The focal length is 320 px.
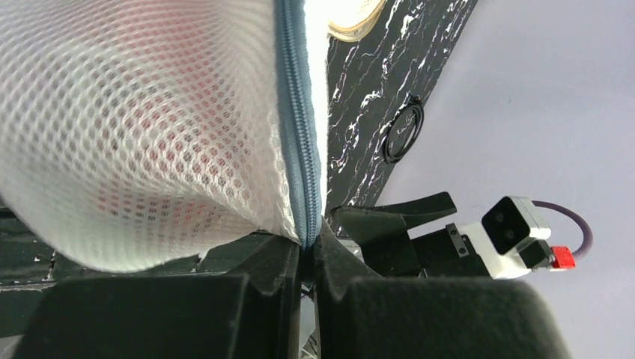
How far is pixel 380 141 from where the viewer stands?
67.5cm

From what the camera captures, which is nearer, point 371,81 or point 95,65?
point 95,65

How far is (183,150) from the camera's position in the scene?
0.121 m

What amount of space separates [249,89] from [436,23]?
659 millimetres

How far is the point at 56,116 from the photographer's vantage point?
12.3cm

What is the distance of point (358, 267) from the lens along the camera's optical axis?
3.39 inches

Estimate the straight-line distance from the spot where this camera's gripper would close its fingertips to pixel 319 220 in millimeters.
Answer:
40

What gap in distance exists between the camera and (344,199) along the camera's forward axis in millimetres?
664

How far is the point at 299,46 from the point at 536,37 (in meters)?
0.835

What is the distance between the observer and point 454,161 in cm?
75.4

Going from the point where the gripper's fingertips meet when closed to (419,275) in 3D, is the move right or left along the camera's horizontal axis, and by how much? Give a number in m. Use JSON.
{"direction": "right", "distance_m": 0.102}

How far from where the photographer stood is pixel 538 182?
65.6cm

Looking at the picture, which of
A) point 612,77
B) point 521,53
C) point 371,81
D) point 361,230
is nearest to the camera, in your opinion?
point 361,230

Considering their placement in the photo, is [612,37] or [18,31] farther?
[612,37]

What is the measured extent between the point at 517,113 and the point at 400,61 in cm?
30.9

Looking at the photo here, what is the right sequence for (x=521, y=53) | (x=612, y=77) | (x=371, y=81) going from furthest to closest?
(x=521, y=53)
(x=612, y=77)
(x=371, y=81)

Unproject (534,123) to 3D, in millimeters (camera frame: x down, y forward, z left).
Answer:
(-125, 678, -471)

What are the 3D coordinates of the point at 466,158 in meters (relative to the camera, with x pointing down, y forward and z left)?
(-0.056, 0.740, -0.356)

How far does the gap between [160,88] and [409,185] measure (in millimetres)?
744

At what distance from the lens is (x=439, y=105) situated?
793mm

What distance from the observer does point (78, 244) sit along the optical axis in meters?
0.135

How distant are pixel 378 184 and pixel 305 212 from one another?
669 mm

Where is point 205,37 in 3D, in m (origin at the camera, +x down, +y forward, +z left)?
(-0.058, 0.128, 0.042)

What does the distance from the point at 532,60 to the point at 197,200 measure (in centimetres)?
82.8

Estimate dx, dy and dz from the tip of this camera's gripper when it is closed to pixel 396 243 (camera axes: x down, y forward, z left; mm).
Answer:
(41, 162, -84)

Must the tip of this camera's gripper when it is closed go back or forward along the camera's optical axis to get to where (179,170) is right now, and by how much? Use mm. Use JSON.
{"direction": "back", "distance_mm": 29}
